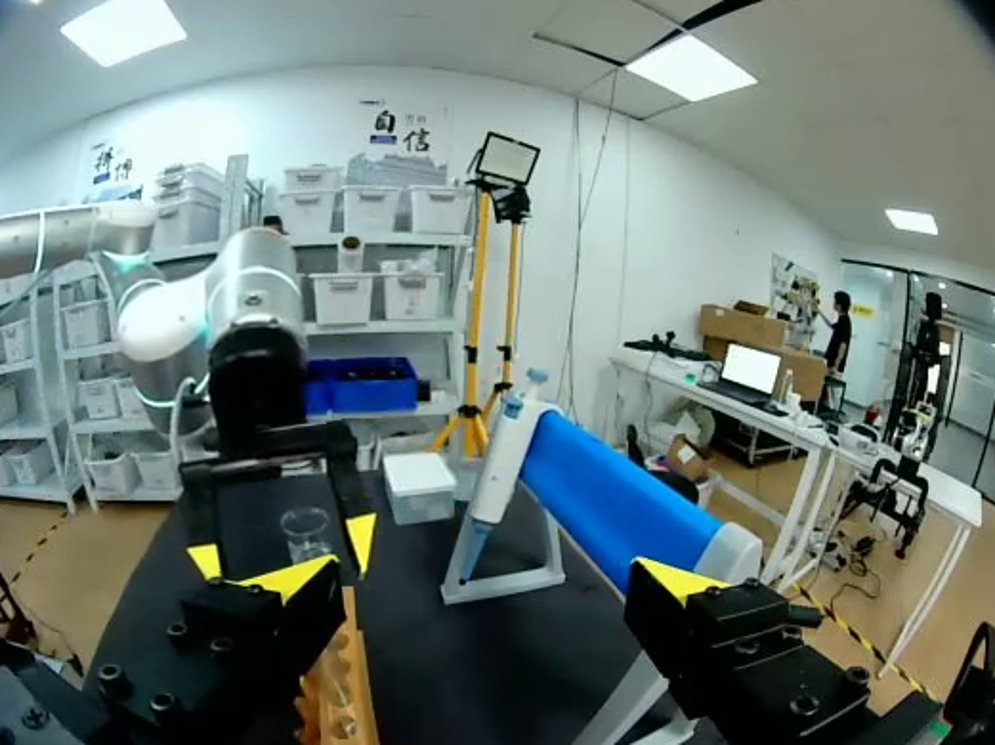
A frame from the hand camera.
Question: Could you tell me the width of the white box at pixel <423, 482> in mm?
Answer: 107 millimeters

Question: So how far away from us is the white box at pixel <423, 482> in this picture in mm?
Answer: 640 millimeters

